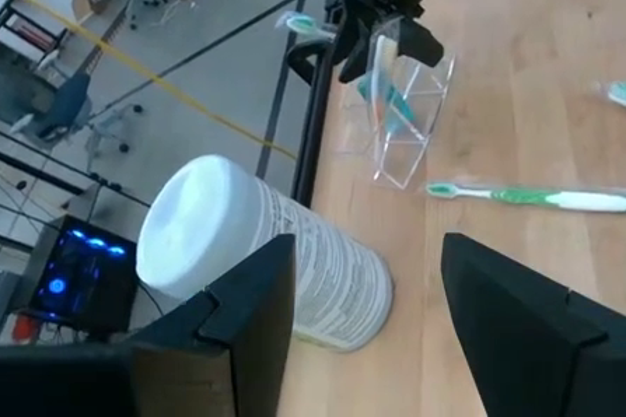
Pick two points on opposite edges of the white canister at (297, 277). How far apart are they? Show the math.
Actual size ~ 22.6 cm
Edges: (153, 205), (383, 320)
Apparent size = sqrt((383 - 153)**2 + (320 - 205)**2) = 257 px
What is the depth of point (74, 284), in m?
2.164
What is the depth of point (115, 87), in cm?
433.2
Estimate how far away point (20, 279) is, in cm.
215.6
